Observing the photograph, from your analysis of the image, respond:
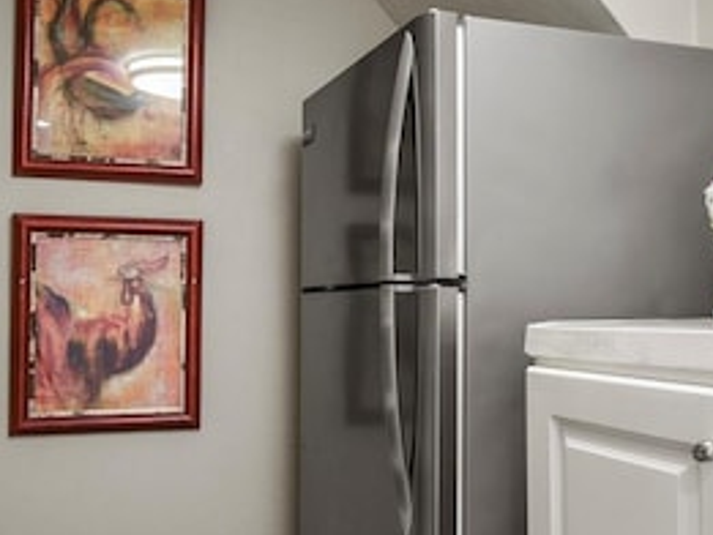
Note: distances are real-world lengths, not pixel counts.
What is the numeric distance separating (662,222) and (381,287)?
0.57 meters

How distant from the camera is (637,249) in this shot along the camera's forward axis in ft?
5.51

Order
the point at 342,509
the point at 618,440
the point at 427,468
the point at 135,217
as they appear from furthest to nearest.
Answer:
1. the point at 135,217
2. the point at 342,509
3. the point at 427,468
4. the point at 618,440

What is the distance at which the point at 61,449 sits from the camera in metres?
2.16

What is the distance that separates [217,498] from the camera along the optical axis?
231 cm

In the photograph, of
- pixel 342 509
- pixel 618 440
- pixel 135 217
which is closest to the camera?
pixel 618 440

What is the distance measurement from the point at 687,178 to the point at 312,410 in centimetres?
103

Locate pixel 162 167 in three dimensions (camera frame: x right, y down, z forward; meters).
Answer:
(-0.54, -0.27, 2.29)

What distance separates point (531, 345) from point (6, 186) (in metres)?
1.46

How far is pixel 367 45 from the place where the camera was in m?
2.56

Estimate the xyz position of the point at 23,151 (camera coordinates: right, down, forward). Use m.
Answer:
(-0.88, -0.30, 2.16)

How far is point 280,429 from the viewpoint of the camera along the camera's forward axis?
94.2 inches

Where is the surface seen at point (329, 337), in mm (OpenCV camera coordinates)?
(-71, 172, 2033)

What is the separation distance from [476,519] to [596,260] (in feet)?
1.78

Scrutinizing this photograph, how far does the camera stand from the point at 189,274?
2.30 m

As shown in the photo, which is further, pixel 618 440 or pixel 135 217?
pixel 135 217

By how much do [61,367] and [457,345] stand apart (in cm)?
117

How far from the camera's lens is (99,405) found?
2.20 metres

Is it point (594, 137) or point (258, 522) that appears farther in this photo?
point (258, 522)

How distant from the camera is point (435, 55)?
5.09 ft

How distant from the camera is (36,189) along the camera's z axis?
2.18 m

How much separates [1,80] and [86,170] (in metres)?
0.32

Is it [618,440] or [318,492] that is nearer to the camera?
[618,440]
